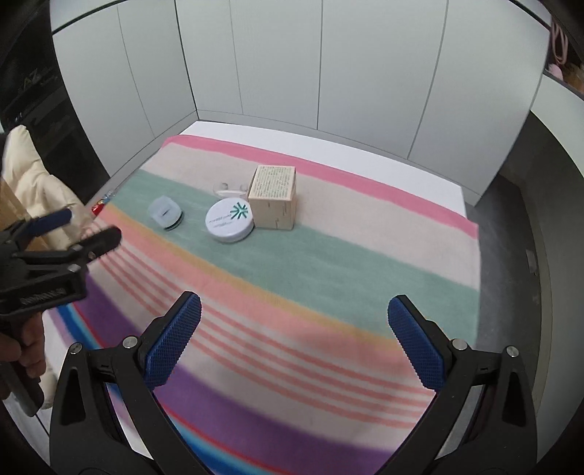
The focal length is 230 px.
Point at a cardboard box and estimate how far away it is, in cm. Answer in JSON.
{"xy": [272, 188], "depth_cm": 21.7}
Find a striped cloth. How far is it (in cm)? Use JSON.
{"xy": [292, 375], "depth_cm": 16.3}
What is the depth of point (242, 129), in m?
0.380
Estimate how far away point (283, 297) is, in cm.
20.5
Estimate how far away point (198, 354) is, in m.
0.170
